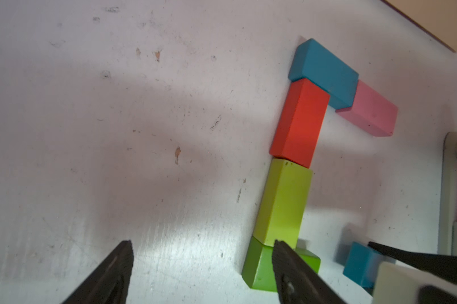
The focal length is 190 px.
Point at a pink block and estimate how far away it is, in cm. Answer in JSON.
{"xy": [367, 113], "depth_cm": 16.7}
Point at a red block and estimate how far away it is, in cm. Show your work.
Pixel: (301, 123)
Edge pixels: (289, 160), (312, 83)
Size in pixels = sqrt((312 - 289)^2 + (160 - 83)^2) = 80 px
True size: about 5.9 cm
Depth = focal length * true size / size in pixels = 190 * 5.9 / 80 = 14.0 cm
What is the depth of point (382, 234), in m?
0.196
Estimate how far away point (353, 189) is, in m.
0.182
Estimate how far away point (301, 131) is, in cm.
14.4
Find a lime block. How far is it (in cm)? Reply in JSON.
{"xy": [283, 202], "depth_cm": 13.9}
